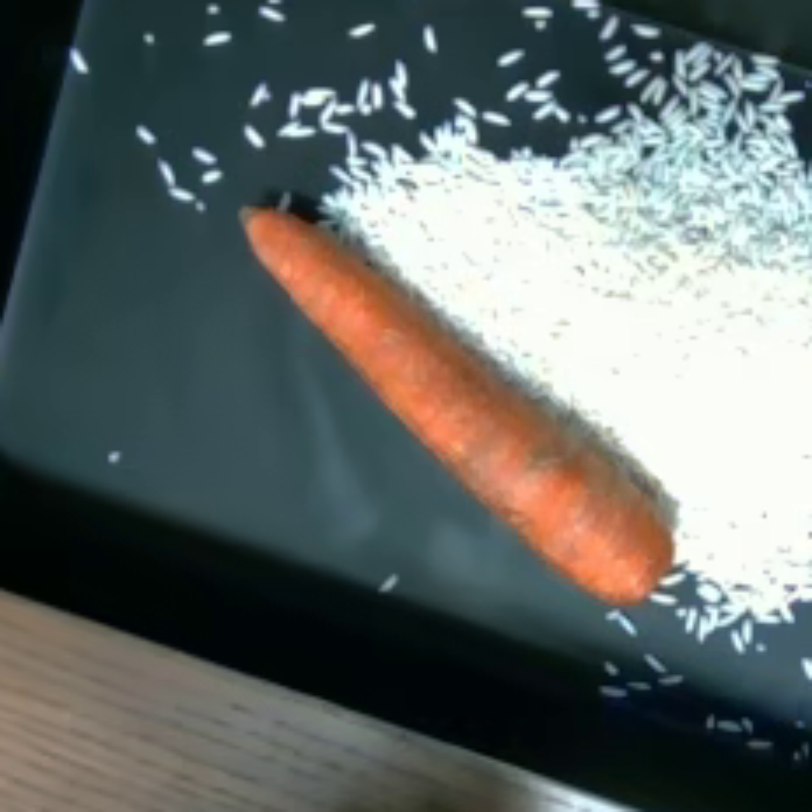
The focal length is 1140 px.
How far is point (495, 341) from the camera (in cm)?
28.5
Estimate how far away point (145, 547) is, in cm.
30.4
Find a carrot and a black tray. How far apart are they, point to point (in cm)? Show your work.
Carrot: at (512, 453), depth ≈ 26.7 cm
Black tray: at (71, 348), depth ≈ 29.9 cm
Offset in the image plane ≈ 12.0 cm
Depth offset = 29.9 - 26.7 = 3.2 cm
Straight-line distance = √(offset in the image plane² + depth offset²) = √(12.0² + 3.2²) = 12.4 cm
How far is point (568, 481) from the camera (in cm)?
26.6
